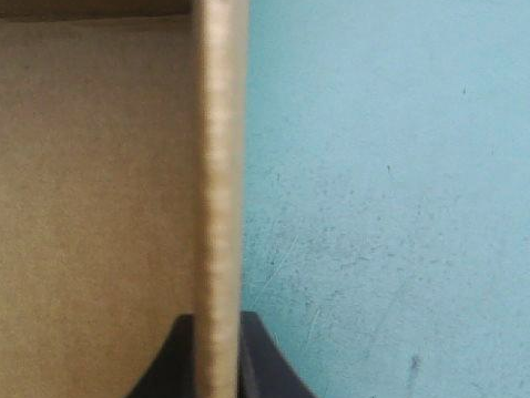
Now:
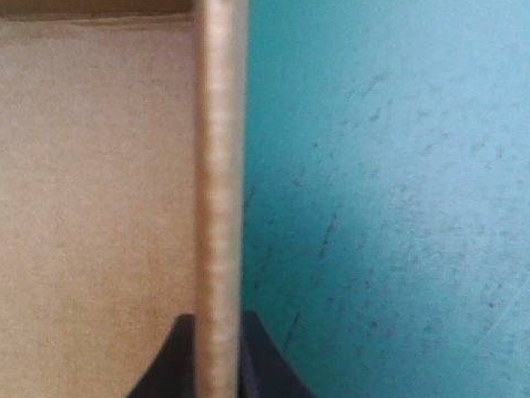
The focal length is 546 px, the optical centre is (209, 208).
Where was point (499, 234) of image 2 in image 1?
[277, 222]
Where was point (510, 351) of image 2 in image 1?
[282, 289]
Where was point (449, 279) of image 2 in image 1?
[250, 250]
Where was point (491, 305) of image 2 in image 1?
[272, 263]
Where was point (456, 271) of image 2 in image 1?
[254, 244]
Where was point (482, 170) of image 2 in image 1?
[268, 186]
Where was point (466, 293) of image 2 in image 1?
[259, 257]
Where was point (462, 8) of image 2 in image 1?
[258, 94]
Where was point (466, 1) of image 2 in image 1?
[260, 90]
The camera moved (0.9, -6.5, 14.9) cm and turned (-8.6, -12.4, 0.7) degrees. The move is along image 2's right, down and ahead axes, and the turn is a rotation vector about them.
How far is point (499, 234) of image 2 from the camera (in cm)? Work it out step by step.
Same point in image 1: (277, 222)
Lens distortion: small
With the camera's turn undone = (277, 222) rotated by (8.6, 12.4, -0.7) degrees = (403, 136)
Parallax in y = 136 - 234 = -98 px
Pixels from centre = 136 - 208 = -72 px
Depth = (focal length * move down - pixels from centre * move ahead) / parallax = (546 * (-6.5) - (-72) * 14.9) / (-98) = (-3549 - (-1072.8)) / (-98) = -2476.2 / (-98) = 25.3 cm
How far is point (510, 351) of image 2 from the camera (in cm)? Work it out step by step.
Same point in image 1: (282, 289)
Lens distortion: small
With the camera's turn undone = (282, 289) rotated by (8.6, 12.4, -0.7) degrees = (407, 207)
Parallax in y = 207 - 351 = -144 px
Pixels from centre = 207 - 208 = -1 px
Depth = (focal length * move down - pixels from centre * move ahead) / parallax = (546 * (-6.5) - (-1) * 14.9) / (-144) = (-3549 - (-14.9)) / (-144) = -3534.1 / (-144) = 24.5 cm
